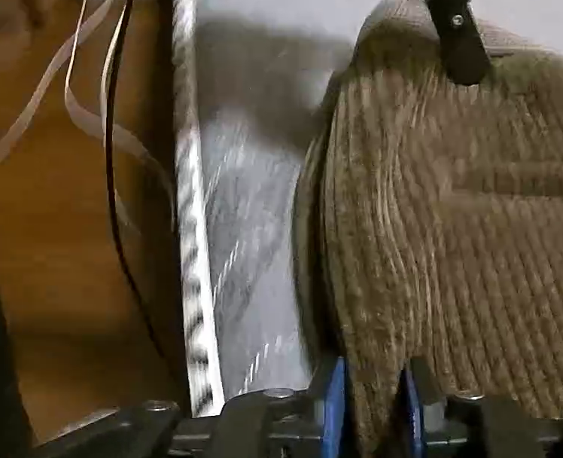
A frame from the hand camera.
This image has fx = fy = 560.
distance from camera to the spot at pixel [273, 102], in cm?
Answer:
35.4 centimeters
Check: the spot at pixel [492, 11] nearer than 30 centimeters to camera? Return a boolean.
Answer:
false
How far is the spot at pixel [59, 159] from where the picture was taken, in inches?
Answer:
43.7 inches
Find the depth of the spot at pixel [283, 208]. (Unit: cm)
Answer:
28.6 centimeters
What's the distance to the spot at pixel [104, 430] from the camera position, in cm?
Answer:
8.6 centimeters
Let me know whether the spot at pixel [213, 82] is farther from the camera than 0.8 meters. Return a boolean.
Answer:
false
